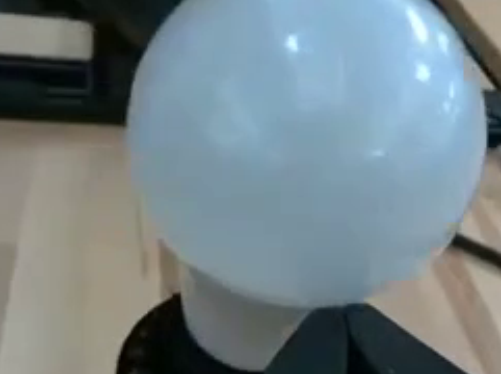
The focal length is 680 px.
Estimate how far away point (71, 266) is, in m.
0.433
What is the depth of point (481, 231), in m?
0.539
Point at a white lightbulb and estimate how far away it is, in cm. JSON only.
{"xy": [308, 115], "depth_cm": 9.9}
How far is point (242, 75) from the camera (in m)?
0.101
